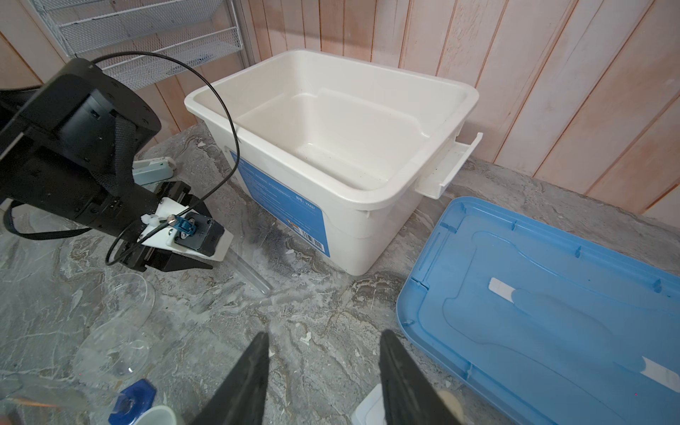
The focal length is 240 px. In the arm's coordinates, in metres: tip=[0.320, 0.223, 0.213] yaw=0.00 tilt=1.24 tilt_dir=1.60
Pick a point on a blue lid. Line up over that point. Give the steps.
Blue lid: pixel (546, 317)
Spot straight below the gripper: (337, 409)
Offset right in the picture: about 0.244 m
Offset up in the picture: about 0.074 m
Picture right, in the arm's axes = (cos(yaw), sin(yaw)) = (cos(0.00), sin(0.00)) = (1.000, 0.000)
Picture up, in the arm's axes = (-sin(yaw), cos(yaw)) = (0.000, 1.000)
Move = offset right * picture right + offset up * picture up = 0.244 * (1.000, 0.000) + 0.074 * (0.000, 1.000) = (0.244, 0.074) m
Target = tip + move = (0.320, 0.223) + (0.244, 0.074) = (0.564, 0.297) m
Distance to move = sqrt(0.244^2 + 0.074^2) = 0.255 m
Lined up before the move (within 0.02 m)? 0.255 >= 0.02, so no
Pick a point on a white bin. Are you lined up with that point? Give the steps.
White bin: pixel (348, 129)
Spot straight below the gripper: (337, 409)
Offset right in the picture: about 0.040 m
Offset up in the picture: about 0.374 m
Picture right, in the arm's axes = (cos(yaw), sin(yaw)) = (cos(0.00), sin(0.00)) = (1.000, 0.000)
Picture up, in the arm's axes = (-sin(yaw), cos(yaw)) = (0.000, 1.000)
Move = offset right * picture right + offset up * picture up = 0.040 * (1.000, 0.000) + 0.374 * (0.000, 1.000) = (0.040, 0.374) m
Target = tip + move = (0.320, 0.223) + (0.040, 0.374) = (0.360, 0.597) m
Distance to move = sqrt(0.040^2 + 0.374^2) = 0.376 m
Lined up (within 0.02 m)? 0.376 >= 0.02, so no
